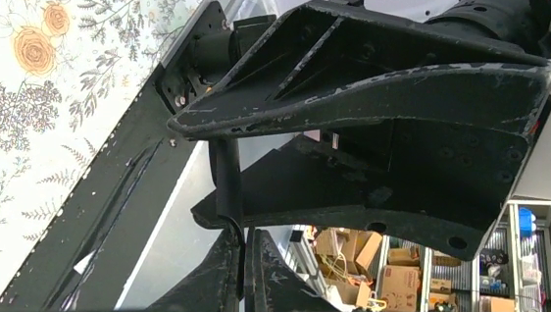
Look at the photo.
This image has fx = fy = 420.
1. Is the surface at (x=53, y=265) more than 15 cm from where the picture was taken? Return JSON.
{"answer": true}
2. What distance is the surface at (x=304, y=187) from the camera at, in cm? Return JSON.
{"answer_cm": 18.7}
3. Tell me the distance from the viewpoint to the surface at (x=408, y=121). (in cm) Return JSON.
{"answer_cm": 18.0}
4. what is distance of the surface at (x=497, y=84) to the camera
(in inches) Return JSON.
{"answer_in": 5.3}
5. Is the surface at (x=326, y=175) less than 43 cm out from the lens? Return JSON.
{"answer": true}
